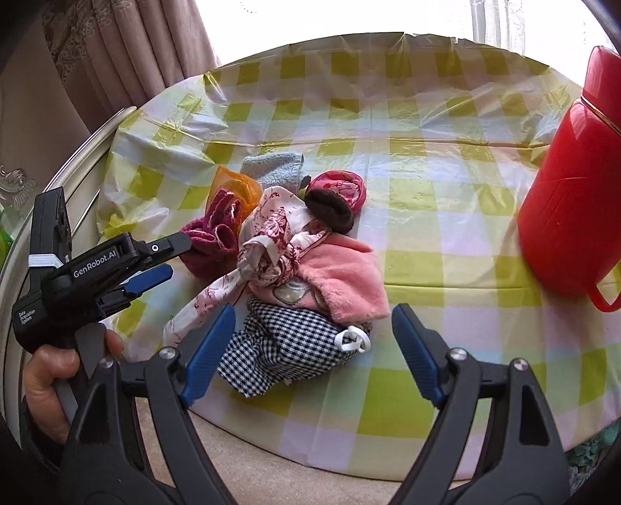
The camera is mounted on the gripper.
With the spot at (115, 218) set to zero depth, the spot at (223, 103) sits at 15.3 cm.
The spot at (352, 123) sits 39.1 cm from the camera.
From the look of it, the spot at (332, 230) is 21.6 cm from the camera.
The distance between the lens and the spot at (258, 195) is 23.2 cm.
The scene depth at the spot at (382, 339) is 17.7 cm.
